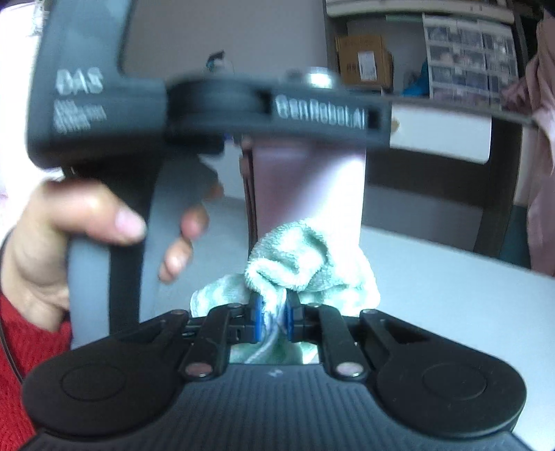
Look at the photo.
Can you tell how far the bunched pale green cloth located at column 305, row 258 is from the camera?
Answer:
122 millimeters
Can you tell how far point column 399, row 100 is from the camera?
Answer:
608 millimeters
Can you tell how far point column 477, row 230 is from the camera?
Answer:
1045 millimeters
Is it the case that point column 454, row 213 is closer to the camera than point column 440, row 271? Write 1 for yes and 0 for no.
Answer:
0
